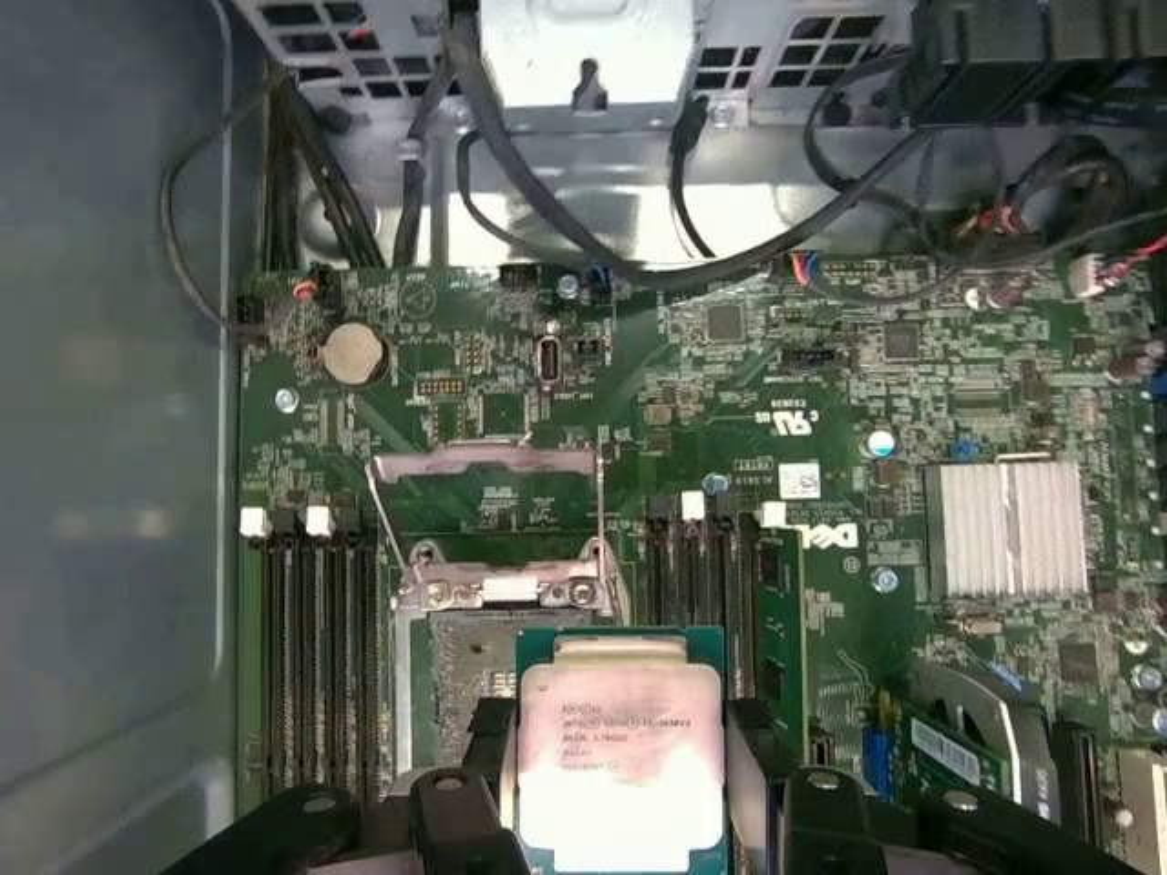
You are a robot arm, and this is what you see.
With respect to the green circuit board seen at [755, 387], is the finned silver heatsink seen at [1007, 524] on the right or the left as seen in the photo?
right

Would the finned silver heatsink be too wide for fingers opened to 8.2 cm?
no

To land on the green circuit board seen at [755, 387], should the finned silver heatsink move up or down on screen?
up

